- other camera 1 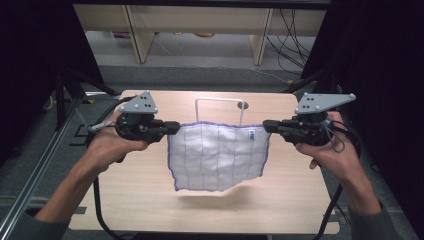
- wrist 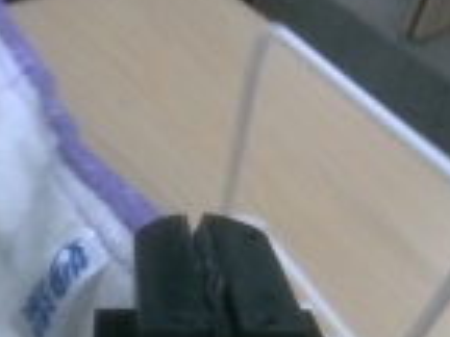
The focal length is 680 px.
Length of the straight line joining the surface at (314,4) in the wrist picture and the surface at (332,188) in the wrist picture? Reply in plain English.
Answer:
1529 mm
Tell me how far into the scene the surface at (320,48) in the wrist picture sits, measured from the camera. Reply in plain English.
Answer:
Depth: 1863 mm.
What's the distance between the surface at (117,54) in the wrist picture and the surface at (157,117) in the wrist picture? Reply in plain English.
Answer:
Close to 95 mm.
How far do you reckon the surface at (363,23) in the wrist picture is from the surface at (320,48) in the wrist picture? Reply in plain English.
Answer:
My estimate is 189 mm.
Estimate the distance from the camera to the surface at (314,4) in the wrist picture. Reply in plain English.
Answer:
About 2009 mm from the camera.
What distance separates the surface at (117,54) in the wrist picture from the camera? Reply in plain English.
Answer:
The camera is 648 mm from the surface at (117,54) in the wrist picture.
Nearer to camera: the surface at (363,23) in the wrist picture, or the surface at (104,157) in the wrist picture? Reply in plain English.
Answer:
The closer one is the surface at (104,157) in the wrist picture.
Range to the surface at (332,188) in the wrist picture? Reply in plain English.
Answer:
564 mm, roughly.
